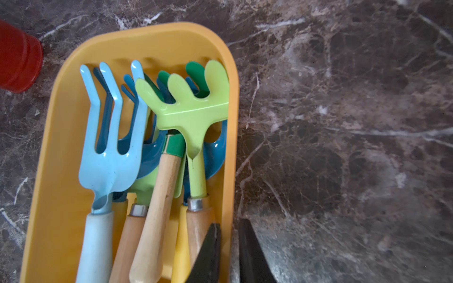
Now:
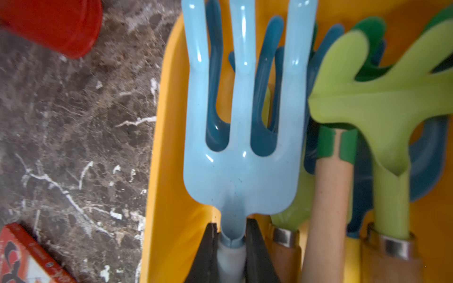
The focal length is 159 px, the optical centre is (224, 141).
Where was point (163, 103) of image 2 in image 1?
[47, 118]
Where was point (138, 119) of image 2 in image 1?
hidden
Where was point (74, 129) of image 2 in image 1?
[13, 151]
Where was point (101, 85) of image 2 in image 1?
[39, 112]
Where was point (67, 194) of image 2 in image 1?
[3, 211]
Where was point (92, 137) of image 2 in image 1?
[28, 157]
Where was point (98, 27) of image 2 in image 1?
[39, 68]
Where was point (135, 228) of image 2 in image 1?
hidden
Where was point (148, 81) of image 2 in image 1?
hidden
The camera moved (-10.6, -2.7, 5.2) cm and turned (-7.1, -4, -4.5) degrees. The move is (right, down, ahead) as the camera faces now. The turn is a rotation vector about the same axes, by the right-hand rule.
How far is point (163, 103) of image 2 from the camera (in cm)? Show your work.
In image 1: (47, 118)
Lens distortion: small
Corrected for the turn = (47, 118) rotated by (7.1, 4, 4.5) degrees = (68, 87)
Disparity in x = 68 - 163 = -95 px
Pixels from centre = 68 - 224 = -156 px
Depth = (focal length * move right - pixels from centre * move ahead) / disparity = (159 * (-10.6) - (-156) * 5.2) / (-95) = (-1685.4 - (-811.2)) / (-95) = -874.2 / (-95) = 9.2 cm
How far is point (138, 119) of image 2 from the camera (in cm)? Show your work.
In image 1: hidden, so can't triangulate
Estimated depth ~ 18.2 cm
